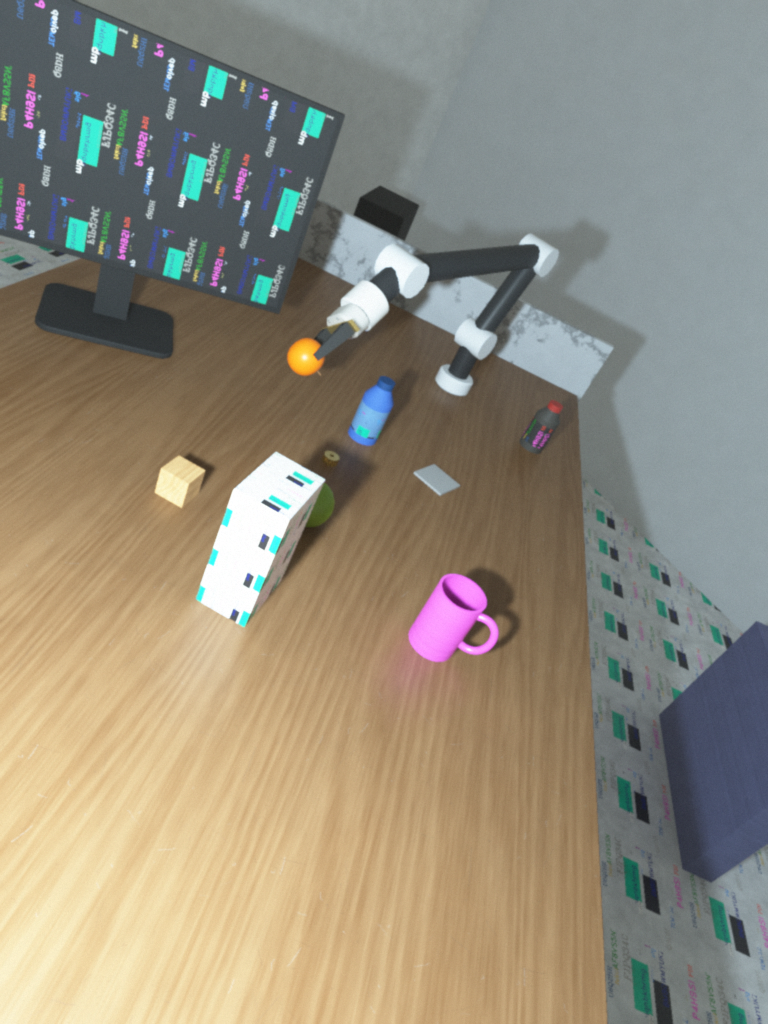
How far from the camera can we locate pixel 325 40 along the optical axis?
11.904ft

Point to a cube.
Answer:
(179, 481)

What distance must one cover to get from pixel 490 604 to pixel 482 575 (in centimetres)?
6.2

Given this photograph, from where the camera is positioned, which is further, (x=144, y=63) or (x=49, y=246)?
(x=49, y=246)

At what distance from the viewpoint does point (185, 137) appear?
1065mm

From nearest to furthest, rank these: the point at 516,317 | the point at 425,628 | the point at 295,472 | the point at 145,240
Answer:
the point at 295,472 → the point at 425,628 → the point at 145,240 → the point at 516,317

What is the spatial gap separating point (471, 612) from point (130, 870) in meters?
0.456

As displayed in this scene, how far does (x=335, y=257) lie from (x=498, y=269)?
2.055ft

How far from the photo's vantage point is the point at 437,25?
387.8 centimetres

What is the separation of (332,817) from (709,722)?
1837 millimetres

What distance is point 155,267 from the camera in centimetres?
118.3

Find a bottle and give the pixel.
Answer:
(541, 427)

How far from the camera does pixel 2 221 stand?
1087mm

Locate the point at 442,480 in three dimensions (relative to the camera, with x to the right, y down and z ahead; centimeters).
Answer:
(10.6, -5.7, 126.4)

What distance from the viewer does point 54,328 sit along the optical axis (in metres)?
1.135

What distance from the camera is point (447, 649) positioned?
898 millimetres

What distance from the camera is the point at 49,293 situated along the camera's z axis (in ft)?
3.970

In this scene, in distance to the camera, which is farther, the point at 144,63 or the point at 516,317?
the point at 516,317

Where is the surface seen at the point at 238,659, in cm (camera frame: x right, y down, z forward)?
(-16.4, 16.6, 78.9)
